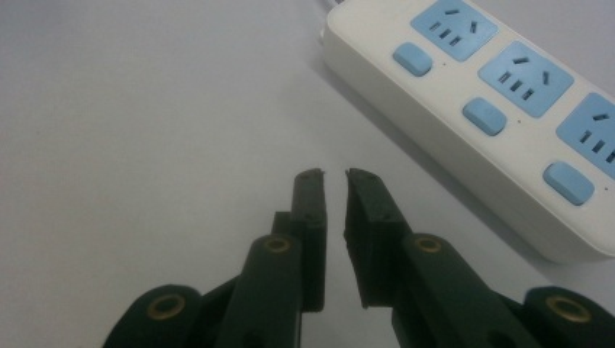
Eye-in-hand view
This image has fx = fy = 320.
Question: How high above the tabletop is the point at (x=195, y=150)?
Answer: 0.000 m

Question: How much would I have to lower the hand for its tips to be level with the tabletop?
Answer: 0.041 m

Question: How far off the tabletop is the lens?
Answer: 0.148 m

